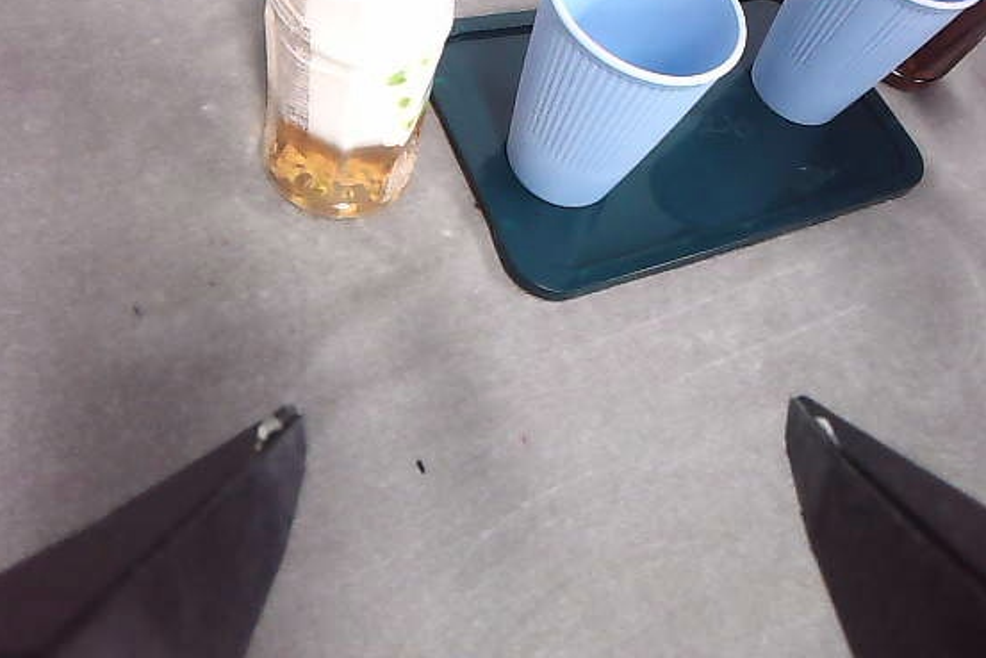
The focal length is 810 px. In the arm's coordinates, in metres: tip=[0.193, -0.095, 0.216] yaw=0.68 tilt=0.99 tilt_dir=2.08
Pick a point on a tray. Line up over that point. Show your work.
Tray: at (739, 175)
Where the gripper would land: (413, 640)
Error right in the image ≈ 0.151 m
Error up in the image ≈ 0.225 m
Image right, in the arm's axes = (cos(yaw), sin(yaw)) = (cos(0.68), sin(0.68)) = (0.778, 0.629)
Image up, in the arm's axes = (-sin(yaw), cos(yaw)) = (-0.629, 0.778)
Move = error right × image right + error up × image up = 0.151 × (0.778, 0.629) + 0.225 × (-0.629, 0.778) = (-0.024, 0.270) m
New position = tip + move = (0.193, -0.095) + (-0.024, 0.270) = (0.169, 0.175) m
Length of the move = √((-0.024)² + 0.270²) = 0.271 m
Lined up before the move (within 0.02 m)? 0.271 ≥ 0.02, so no
